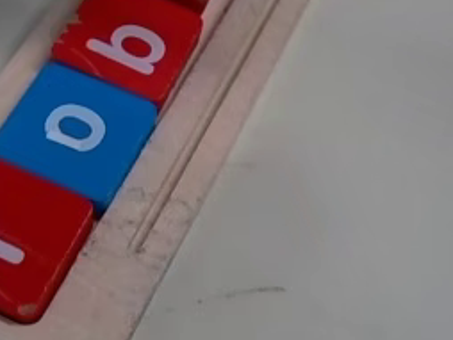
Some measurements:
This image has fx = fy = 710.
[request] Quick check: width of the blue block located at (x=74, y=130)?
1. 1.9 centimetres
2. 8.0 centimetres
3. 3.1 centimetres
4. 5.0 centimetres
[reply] 3
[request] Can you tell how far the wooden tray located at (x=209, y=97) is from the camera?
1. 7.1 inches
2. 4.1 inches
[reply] 1
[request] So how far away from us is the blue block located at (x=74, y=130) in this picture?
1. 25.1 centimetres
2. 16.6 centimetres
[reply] 2
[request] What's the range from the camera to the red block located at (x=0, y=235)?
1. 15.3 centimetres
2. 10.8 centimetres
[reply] 1
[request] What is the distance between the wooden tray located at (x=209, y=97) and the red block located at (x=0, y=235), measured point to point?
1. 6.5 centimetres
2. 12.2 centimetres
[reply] 1
